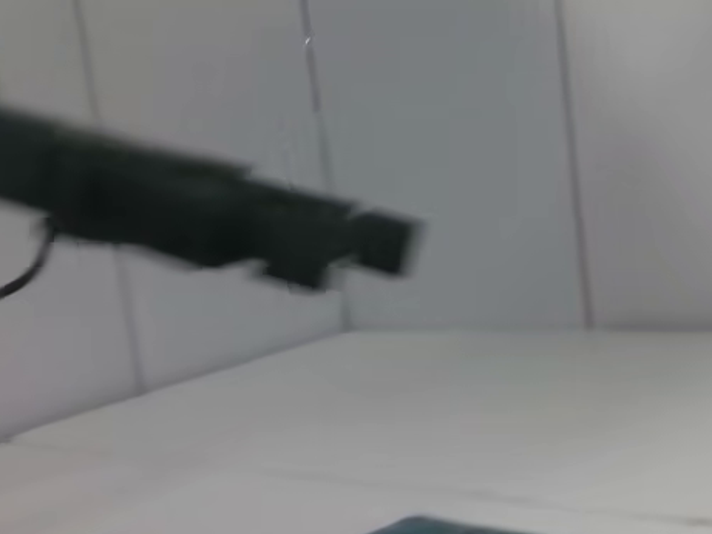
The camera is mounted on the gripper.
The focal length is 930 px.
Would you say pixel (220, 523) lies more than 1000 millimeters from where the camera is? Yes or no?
No
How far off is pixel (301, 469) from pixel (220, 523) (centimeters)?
11.7 centimeters
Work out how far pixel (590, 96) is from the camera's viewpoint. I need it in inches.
43.1 inches
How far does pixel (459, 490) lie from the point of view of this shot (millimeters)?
617 millimeters
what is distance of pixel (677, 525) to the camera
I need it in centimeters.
51.3 centimeters
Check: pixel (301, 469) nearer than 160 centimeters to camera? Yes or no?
Yes
